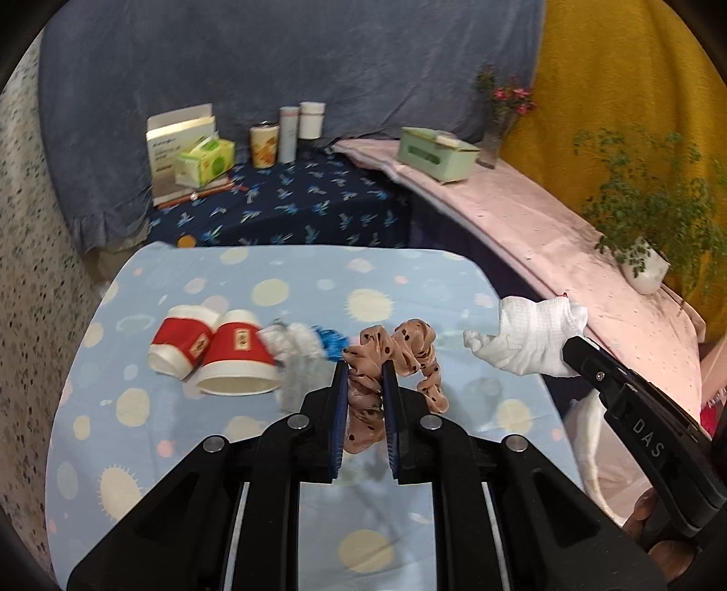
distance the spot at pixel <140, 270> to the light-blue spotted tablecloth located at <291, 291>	0.29 m
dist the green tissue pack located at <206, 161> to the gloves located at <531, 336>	0.71 m
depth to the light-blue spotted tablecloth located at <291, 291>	0.38 m
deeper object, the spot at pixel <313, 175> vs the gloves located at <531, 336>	the spot at pixel <313, 175>
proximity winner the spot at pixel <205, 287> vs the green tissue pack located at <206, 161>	the spot at pixel <205, 287>
